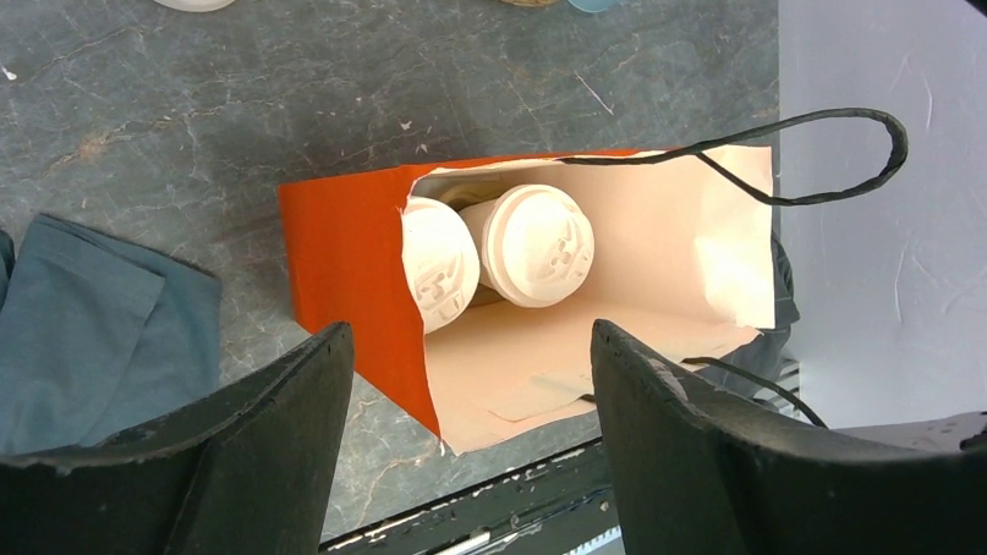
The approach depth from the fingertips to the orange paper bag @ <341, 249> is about 0.110 metres.
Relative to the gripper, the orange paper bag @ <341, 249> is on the left.
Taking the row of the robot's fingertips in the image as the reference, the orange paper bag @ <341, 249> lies above it.
